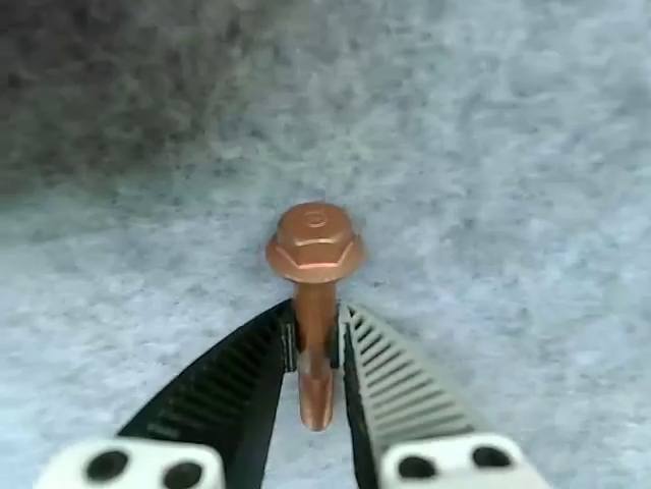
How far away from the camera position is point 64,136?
91mm

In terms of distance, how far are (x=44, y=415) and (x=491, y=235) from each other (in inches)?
6.12

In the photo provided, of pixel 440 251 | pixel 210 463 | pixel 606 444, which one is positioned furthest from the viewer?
pixel 606 444

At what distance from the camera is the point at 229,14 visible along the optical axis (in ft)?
0.24

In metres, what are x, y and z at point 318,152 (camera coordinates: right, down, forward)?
(0.000, -0.016, 0.086)

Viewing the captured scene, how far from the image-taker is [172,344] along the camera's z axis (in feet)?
0.41

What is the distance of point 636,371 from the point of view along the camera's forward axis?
11.1 cm

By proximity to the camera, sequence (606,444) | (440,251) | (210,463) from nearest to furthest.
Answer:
(210,463)
(440,251)
(606,444)

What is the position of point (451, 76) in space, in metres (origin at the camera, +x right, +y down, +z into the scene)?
(0.022, -0.026, 0.075)

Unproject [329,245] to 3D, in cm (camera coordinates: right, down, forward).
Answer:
(0.2, 0.1, 8.9)

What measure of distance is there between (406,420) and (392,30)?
0.217 ft

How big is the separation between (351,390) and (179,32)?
0.07 metres

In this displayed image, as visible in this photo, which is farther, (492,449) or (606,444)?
(606,444)

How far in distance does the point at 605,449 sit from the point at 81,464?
0.444 ft

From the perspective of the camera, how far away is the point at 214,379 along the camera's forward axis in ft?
0.31

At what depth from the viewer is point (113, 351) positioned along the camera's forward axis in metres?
0.13

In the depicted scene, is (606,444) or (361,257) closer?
(361,257)

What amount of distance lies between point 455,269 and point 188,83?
65 mm

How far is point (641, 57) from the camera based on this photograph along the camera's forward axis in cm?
6.9

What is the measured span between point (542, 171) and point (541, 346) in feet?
0.16

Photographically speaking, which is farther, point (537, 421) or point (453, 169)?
point (537, 421)

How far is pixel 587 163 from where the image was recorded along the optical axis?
8.1 centimetres

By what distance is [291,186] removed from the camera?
92 mm
